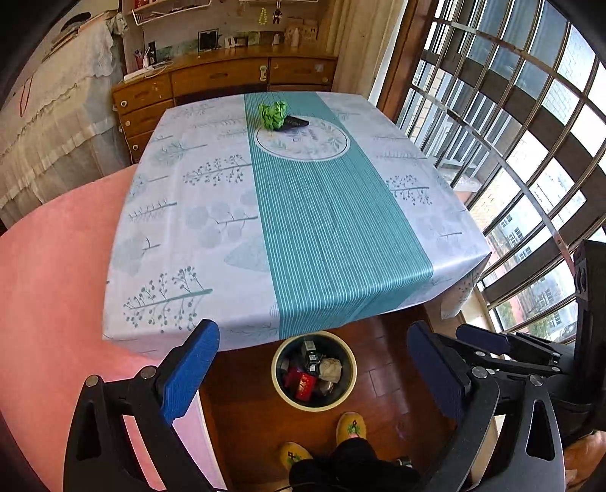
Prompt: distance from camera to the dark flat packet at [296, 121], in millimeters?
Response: The dark flat packet at [296, 121] sits about 463 millimeters away.

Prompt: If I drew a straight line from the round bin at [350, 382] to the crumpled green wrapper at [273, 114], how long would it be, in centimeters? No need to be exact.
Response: Roughly 71 centimeters.

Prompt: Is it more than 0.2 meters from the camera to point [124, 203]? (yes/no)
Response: yes

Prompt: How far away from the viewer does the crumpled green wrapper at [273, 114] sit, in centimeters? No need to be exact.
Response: I'd say 42 centimeters.

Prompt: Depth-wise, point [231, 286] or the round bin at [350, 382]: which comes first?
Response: Point [231, 286] is closer to the camera.

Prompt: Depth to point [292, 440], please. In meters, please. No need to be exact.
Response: Maybe 0.66 meters.

